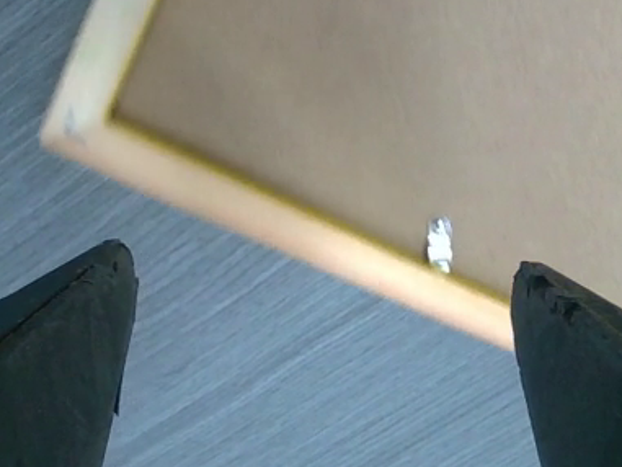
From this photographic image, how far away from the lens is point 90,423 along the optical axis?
0.407ft

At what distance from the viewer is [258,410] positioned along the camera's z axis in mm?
281

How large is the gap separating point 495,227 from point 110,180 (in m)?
0.136

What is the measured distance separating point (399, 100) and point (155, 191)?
0.087 meters

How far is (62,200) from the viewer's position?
24.2 cm

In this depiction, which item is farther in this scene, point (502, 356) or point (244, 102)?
point (502, 356)

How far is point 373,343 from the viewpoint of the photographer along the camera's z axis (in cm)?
27.1

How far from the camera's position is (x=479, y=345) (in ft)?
0.898

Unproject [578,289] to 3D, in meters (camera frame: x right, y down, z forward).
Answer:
(0.045, 0.009, 0.118)

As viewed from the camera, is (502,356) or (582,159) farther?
(502,356)

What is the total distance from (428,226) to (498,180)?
0.097 ft

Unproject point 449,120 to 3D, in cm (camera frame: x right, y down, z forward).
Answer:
(4.7, -3.8, 23.5)

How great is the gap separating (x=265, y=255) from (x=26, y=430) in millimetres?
158

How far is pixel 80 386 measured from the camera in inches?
4.66

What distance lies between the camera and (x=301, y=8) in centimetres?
21.8

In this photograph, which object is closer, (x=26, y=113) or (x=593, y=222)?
(x=26, y=113)

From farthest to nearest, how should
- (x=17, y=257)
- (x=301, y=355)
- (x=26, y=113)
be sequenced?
(x=301, y=355) → (x=17, y=257) → (x=26, y=113)

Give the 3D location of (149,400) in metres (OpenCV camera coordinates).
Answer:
(-0.061, 0.063, 0.277)

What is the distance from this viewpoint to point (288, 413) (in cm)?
28.2

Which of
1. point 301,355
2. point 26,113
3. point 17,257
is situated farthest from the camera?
point 301,355

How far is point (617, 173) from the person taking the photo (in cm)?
24.6

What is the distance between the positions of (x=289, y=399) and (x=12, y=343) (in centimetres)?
19.4
